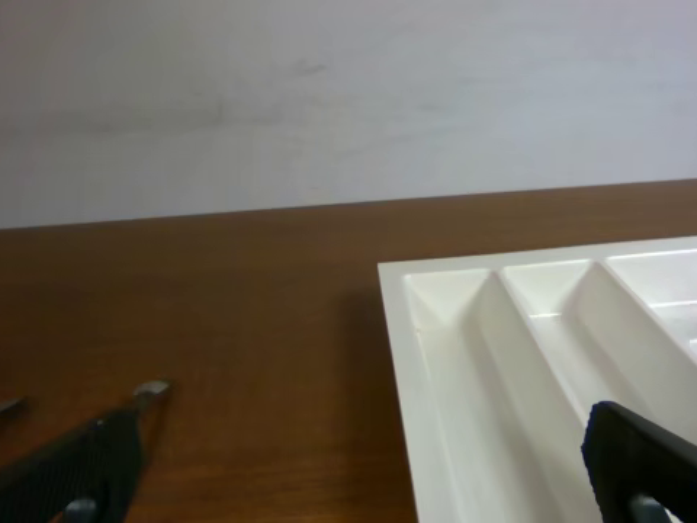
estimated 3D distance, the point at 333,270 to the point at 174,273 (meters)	0.164
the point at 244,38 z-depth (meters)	0.523
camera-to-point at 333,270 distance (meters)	0.472
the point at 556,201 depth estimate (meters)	0.570
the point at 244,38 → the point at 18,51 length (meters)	0.248
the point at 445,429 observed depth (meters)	0.298
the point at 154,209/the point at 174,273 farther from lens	point at 154,209
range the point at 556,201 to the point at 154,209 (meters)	0.506
